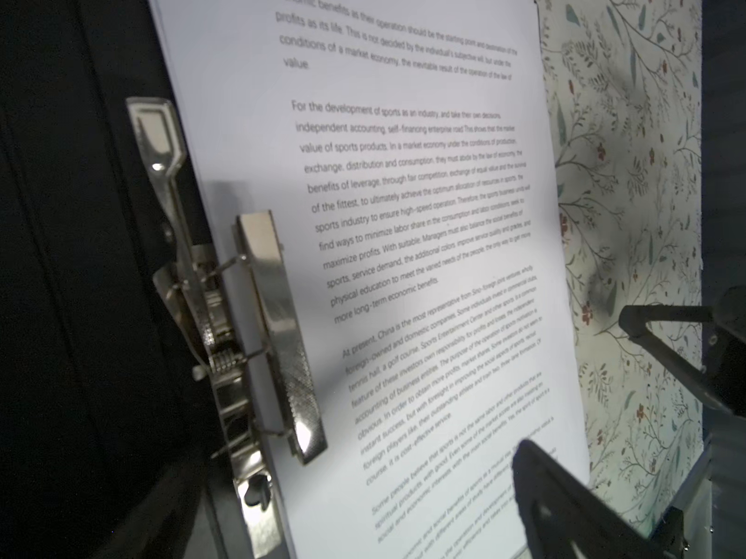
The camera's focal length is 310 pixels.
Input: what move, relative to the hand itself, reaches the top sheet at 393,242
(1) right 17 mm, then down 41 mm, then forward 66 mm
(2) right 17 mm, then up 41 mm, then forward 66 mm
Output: 2
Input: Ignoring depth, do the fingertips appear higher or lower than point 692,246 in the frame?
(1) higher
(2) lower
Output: 2
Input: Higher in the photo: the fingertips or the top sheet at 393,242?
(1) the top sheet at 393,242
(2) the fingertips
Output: 1
